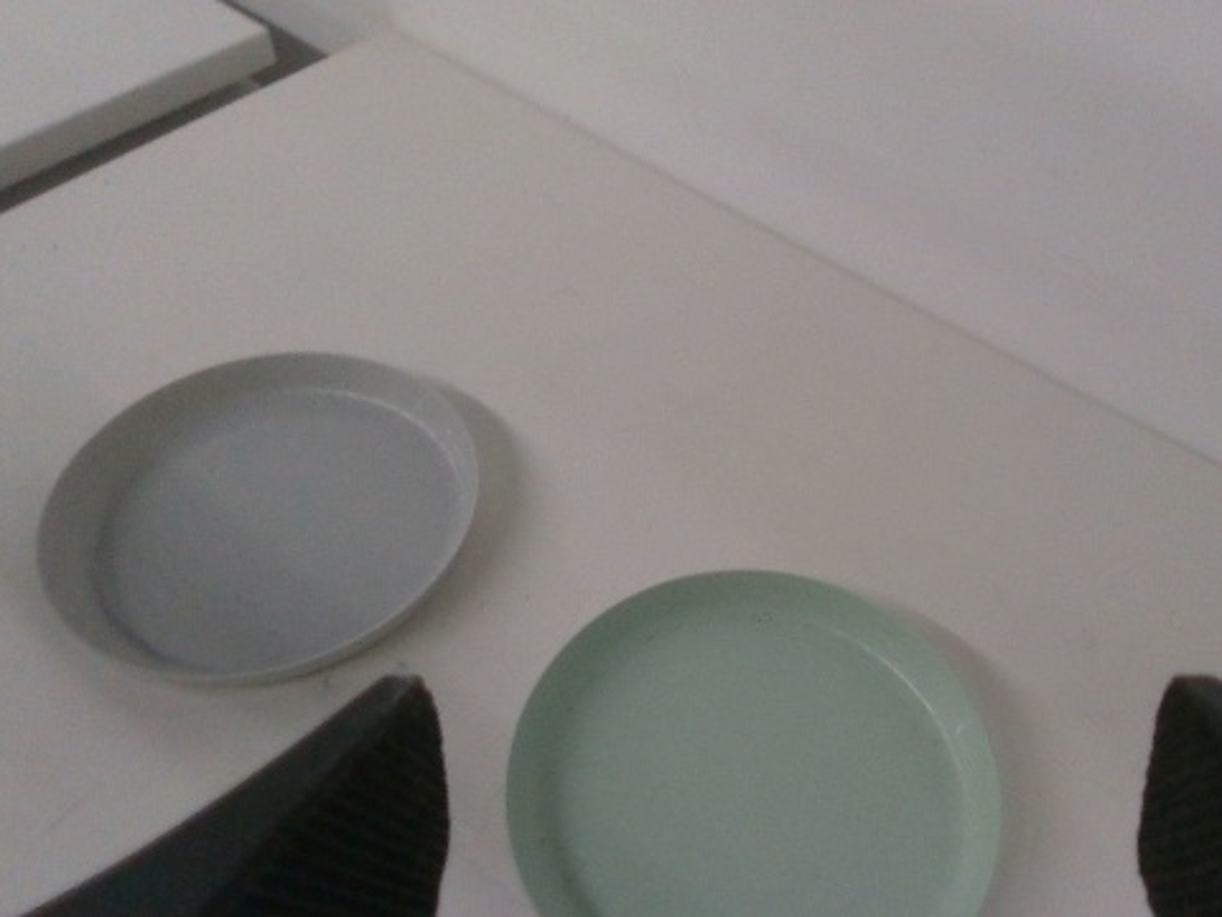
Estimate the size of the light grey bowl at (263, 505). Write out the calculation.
Real size ≈ 18.6 cm
Opposite edges: (44, 518), (469, 518)
Size in pixels = 469 − 44 = 425 px
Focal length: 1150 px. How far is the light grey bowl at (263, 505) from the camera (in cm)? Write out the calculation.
Depth = focal length × real size / size in pixels = 1150 × 18.6 / 425 = 50.3 cm
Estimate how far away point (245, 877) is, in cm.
7.8
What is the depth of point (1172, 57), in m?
0.469
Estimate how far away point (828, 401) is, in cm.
59.6
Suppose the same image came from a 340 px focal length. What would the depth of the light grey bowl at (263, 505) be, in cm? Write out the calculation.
Depth = focal length × real size / size in pixels = 340 × 18.6 / 425 = 14.9 cm
